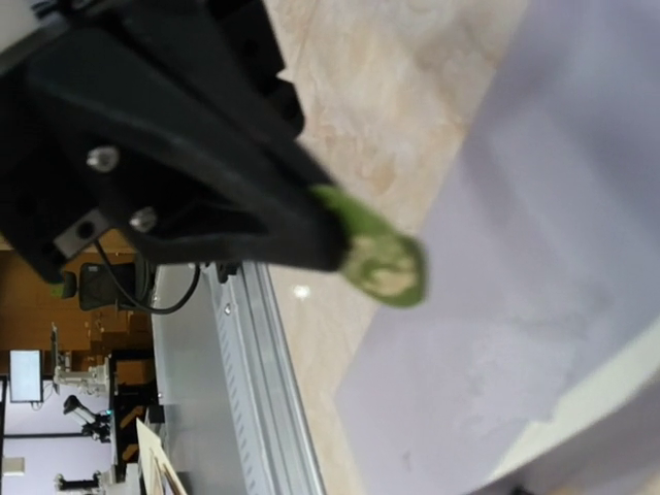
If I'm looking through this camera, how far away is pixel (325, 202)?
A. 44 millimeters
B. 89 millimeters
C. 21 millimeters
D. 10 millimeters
B

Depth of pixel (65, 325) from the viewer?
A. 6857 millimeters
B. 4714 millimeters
B

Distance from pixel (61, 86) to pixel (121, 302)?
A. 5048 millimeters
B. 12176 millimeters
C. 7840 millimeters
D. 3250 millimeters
A

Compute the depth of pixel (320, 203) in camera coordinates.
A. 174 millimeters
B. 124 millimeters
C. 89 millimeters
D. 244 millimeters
C

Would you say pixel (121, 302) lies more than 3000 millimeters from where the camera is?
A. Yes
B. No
A

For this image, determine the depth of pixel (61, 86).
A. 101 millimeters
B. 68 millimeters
A

